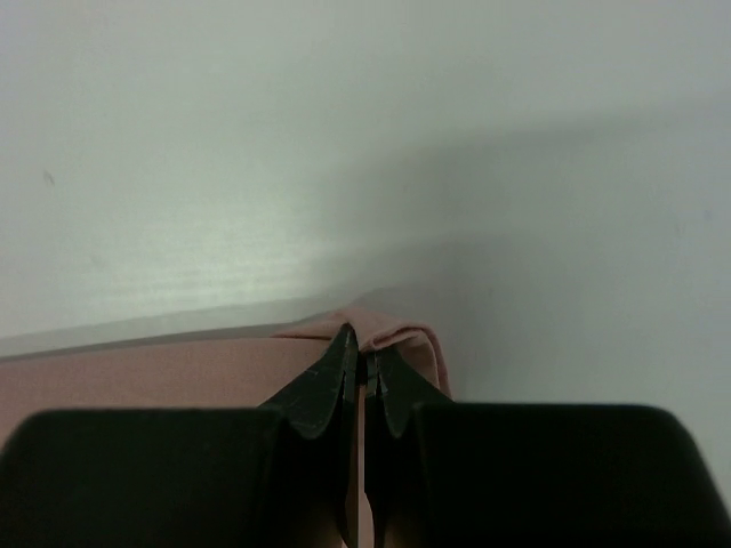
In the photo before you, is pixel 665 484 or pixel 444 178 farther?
pixel 444 178

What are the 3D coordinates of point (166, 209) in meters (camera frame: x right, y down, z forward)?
(-0.076, -0.024, 0.173)

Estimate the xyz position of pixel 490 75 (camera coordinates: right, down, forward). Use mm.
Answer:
(50, -77, 174)

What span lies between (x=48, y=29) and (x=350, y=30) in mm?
114

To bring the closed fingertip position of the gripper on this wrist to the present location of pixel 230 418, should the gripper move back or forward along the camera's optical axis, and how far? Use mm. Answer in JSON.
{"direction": "back", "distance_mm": 110}

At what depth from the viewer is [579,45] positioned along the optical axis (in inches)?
6.88

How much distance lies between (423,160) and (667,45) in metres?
0.108

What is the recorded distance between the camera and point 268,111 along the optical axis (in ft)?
0.566

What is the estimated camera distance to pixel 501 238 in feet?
0.585

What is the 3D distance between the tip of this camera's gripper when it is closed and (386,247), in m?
0.043

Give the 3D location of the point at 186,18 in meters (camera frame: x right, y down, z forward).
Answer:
(-0.067, -0.097, 0.170)

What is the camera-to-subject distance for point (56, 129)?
170mm

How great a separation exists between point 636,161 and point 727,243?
0.051 m

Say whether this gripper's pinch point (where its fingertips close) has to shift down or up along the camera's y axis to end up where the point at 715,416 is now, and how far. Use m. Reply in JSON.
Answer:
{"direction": "down", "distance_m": 0.039}

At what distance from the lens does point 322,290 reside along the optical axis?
0.581 ft

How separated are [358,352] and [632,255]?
0.421 feet

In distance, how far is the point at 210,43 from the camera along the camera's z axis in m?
0.170

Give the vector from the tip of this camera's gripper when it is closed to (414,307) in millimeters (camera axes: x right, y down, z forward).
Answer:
(21, -7, 29)

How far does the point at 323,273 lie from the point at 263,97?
0.234 ft

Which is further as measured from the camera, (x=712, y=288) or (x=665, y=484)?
(x=712, y=288)

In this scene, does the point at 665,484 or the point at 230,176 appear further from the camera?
the point at 230,176

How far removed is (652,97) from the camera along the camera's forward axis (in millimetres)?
177

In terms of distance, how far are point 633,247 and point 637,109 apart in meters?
0.055

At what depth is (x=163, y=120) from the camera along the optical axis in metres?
0.171

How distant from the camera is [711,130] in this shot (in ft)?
0.586
